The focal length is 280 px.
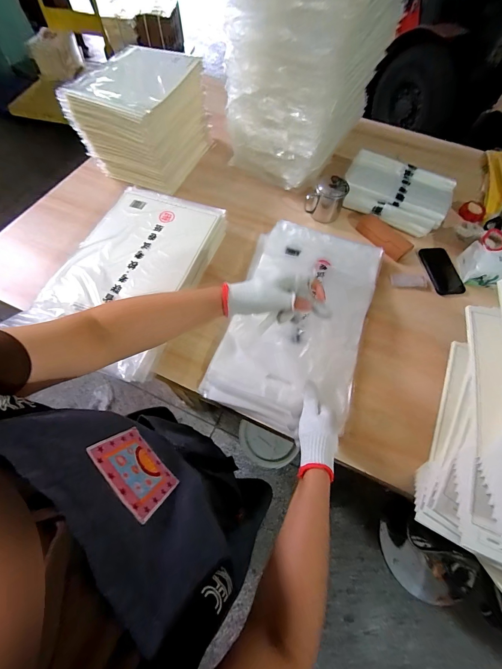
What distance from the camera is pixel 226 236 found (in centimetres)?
79.4

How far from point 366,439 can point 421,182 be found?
75.4cm

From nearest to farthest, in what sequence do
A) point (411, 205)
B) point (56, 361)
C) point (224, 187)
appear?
point (56, 361)
point (411, 205)
point (224, 187)

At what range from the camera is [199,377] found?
602 mm

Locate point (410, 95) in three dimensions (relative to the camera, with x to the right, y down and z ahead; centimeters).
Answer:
(108.6, -162.4, 189.3)

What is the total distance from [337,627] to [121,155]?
1.74 metres

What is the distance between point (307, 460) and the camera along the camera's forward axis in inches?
15.34

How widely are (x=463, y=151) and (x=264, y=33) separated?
2.677 feet

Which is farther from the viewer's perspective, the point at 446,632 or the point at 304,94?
the point at 446,632

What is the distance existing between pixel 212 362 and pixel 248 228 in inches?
16.96

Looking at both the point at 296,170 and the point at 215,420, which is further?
the point at 215,420

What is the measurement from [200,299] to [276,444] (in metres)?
0.84

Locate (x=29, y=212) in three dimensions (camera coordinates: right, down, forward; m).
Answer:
(-0.632, -0.349, 0.794)

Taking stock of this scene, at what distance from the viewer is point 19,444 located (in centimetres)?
20.4

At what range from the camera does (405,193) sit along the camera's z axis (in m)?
0.78

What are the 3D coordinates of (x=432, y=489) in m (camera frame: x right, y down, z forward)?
(0.272, 0.232, 0.418)

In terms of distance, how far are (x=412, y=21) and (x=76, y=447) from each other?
9.223ft

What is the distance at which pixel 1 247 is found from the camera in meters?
0.74

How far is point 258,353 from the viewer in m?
0.61

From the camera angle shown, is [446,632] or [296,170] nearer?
[296,170]

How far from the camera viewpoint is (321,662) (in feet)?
3.33

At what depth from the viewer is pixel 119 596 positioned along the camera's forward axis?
0.18 m

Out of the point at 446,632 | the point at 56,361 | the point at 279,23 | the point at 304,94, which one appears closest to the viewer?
the point at 56,361
